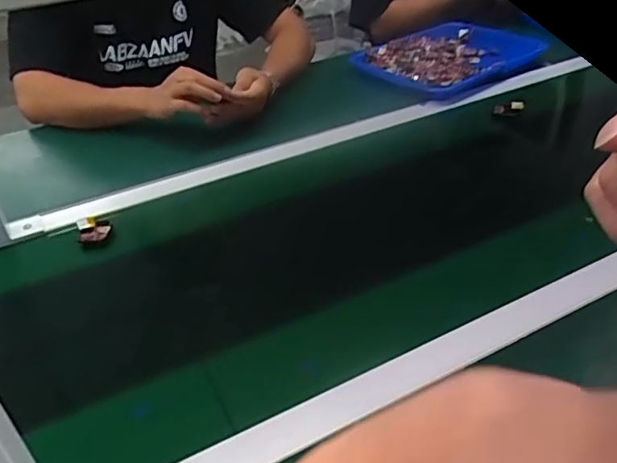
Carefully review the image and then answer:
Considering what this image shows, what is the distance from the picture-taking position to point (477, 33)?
120.3 cm

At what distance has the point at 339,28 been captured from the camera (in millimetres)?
2490

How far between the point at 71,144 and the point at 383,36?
75.9 cm

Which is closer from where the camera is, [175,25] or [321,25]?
[175,25]

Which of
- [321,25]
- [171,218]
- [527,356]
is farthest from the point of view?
[321,25]

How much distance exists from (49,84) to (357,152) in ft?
1.749

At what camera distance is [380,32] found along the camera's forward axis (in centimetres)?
133.6

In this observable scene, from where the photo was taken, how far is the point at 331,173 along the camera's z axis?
854 mm

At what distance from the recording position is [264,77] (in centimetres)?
94.1

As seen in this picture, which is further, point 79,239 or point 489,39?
point 489,39

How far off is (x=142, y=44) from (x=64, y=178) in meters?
0.355

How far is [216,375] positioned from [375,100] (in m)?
0.611

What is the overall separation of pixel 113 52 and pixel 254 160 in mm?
464

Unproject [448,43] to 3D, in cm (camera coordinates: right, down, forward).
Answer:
(28.6, -38.4, 116.5)

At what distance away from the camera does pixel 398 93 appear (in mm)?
1001

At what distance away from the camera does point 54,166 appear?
3.098 ft

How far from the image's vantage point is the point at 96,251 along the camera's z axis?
717 mm

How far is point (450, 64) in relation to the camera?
3.524ft

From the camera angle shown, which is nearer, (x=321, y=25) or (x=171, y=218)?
(x=171, y=218)

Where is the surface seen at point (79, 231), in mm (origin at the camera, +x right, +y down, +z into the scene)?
(-287, 1, 711)

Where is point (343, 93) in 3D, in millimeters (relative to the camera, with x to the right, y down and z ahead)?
(65, -254, 1053)

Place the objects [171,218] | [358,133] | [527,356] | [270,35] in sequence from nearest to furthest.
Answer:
[527,356], [171,218], [358,133], [270,35]

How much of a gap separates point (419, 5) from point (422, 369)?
3.261 ft
